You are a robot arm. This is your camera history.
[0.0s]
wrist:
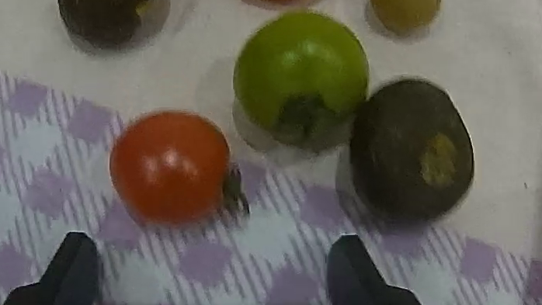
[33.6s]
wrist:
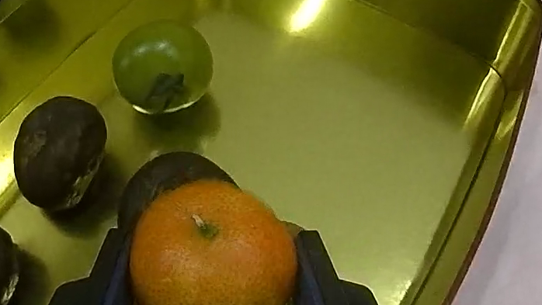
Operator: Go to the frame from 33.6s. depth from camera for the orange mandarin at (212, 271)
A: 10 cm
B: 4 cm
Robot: A: 10 cm
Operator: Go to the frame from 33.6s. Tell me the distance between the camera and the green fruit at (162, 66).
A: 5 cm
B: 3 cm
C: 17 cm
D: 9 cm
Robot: C: 17 cm
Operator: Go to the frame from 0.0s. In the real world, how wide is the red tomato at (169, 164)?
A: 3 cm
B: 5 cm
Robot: A: 3 cm
